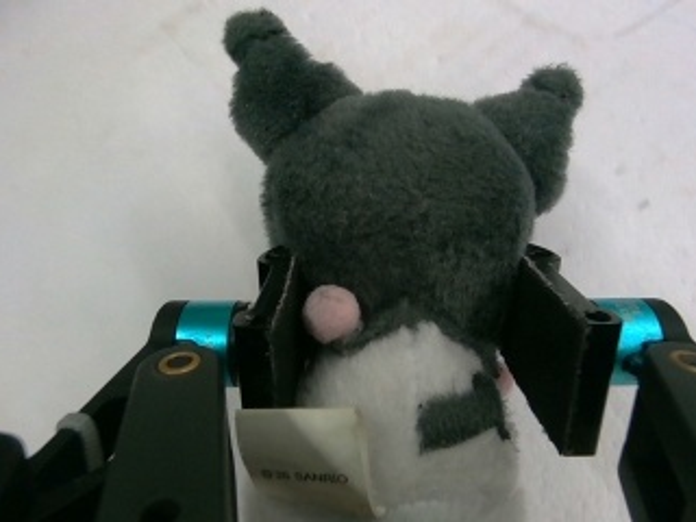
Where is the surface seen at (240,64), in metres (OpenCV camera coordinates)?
(-0.022, -0.041, 0.097)

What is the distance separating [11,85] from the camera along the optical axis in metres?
0.227

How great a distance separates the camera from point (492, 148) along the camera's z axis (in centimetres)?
7.7

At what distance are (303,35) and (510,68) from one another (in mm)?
91

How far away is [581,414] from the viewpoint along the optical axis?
0.072 meters

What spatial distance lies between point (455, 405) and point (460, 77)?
162 millimetres

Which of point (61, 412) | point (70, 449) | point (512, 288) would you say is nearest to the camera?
point (70, 449)

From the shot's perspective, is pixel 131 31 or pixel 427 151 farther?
pixel 131 31

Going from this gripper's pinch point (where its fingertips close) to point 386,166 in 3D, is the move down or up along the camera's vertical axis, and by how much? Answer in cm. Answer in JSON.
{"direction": "up", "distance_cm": 2.1}

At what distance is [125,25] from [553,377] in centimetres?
25.3

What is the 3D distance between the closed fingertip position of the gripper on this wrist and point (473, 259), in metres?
0.042

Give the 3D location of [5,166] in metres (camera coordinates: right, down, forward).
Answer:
(-0.148, -0.041, 0.205)

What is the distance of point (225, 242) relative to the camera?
17.0 centimetres

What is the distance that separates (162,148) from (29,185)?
0.193ft

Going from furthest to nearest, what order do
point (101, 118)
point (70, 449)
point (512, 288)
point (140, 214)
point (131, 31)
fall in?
point (131, 31), point (101, 118), point (140, 214), point (512, 288), point (70, 449)

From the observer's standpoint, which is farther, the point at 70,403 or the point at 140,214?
the point at 140,214

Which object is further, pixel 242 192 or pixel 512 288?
pixel 242 192

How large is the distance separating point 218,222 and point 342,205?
0.114 meters

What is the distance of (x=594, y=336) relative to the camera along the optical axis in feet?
0.223

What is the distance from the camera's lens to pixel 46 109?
0.215m

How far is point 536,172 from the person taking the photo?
0.305 ft

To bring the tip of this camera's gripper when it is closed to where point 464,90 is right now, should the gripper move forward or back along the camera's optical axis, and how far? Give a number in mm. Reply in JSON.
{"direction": "forward", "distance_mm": 75}

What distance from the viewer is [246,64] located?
0.095 m

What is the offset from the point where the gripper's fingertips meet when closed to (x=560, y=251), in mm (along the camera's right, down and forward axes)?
(60, -10, 43)

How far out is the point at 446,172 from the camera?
7.2 cm

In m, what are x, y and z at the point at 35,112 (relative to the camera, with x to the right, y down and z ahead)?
(-0.143, -0.068, 0.216)
